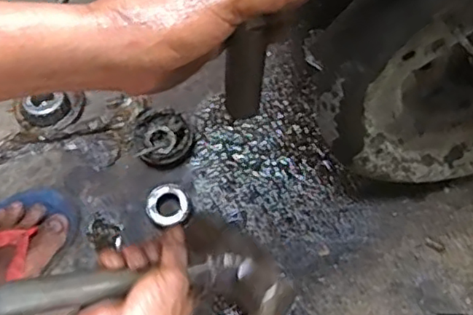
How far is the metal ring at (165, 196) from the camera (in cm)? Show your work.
Edge pixels: (145, 206), (191, 206)
Real size ~ 5.5 cm
Size in pixels = 191 - 145 = 46 px
Focal length ~ 580 px
Distance from the camera = focal length * real size / size in pixels = 580 * 5.5 / 46 = 69.3 cm
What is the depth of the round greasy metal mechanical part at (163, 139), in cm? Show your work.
Edge pixels: (133, 136), (194, 136)
Real size ~ 7.5 cm
Size in pixels = 194 - 133 = 61 px
Distance from the camera = focal length * real size / size in pixels = 580 * 7.5 / 61 = 71.3 cm
